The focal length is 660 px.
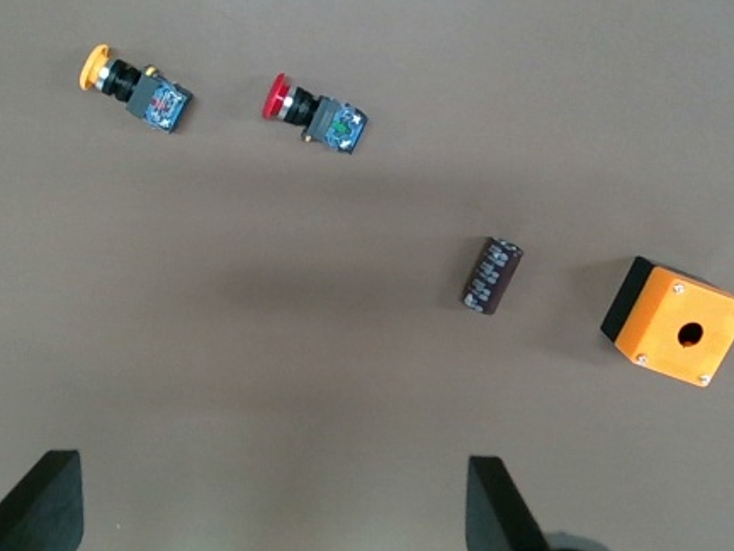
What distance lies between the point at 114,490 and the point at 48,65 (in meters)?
0.397

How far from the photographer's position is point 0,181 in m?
0.525

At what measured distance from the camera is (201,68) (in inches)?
20.04

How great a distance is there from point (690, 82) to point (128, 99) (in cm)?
45.3

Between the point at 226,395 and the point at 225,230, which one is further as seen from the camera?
the point at 226,395

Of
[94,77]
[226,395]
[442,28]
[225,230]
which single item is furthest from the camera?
[226,395]

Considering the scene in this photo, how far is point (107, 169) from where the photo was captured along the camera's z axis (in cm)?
53.0

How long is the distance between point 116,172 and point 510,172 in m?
0.330

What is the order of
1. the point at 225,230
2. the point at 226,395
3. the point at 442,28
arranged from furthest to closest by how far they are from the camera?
the point at 226,395 → the point at 225,230 → the point at 442,28

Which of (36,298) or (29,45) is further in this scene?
(36,298)

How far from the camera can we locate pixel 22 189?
529mm

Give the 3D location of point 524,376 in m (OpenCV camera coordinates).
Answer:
(0.143, 0.092, 0.621)

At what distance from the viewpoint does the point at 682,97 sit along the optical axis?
21.52 inches

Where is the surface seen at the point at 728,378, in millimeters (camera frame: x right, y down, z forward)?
(334, 94, 637)

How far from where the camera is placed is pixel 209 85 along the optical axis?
0.514 m

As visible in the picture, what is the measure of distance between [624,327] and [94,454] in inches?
19.43

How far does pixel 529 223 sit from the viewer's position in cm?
57.2

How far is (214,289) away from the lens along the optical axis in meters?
0.571

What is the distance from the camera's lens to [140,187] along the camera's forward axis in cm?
53.7

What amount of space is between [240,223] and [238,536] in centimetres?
31.9

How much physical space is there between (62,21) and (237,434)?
0.390 meters

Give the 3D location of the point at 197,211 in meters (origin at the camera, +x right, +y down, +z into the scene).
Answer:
(-0.143, -0.054, 0.547)

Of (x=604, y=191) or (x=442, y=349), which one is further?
(x=442, y=349)
